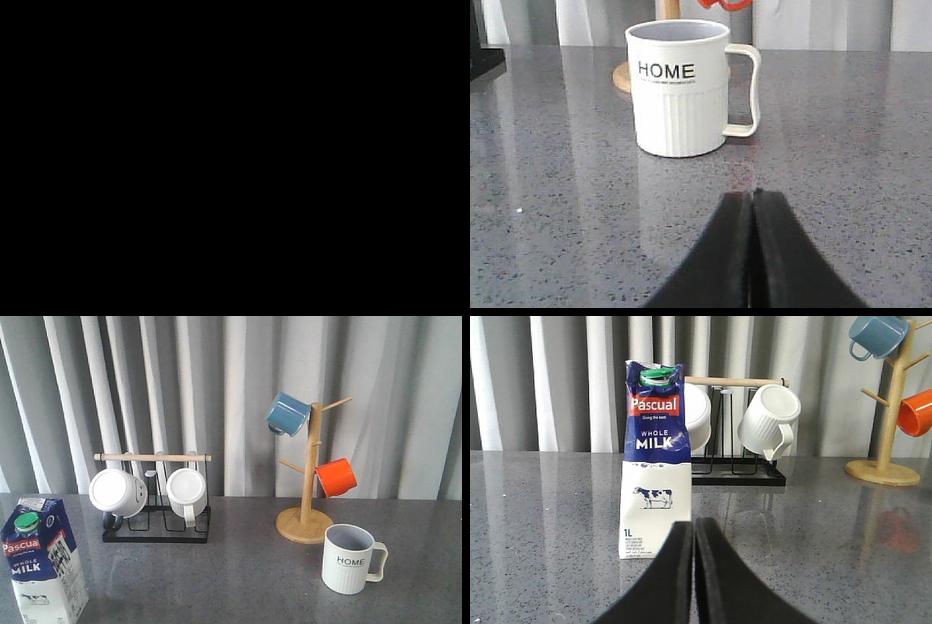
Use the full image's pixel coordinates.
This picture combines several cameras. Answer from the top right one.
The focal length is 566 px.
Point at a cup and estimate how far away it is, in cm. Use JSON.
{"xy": [681, 89], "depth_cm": 42.8}
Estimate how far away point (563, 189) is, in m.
0.408
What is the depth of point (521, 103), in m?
0.575
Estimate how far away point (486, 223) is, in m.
0.368
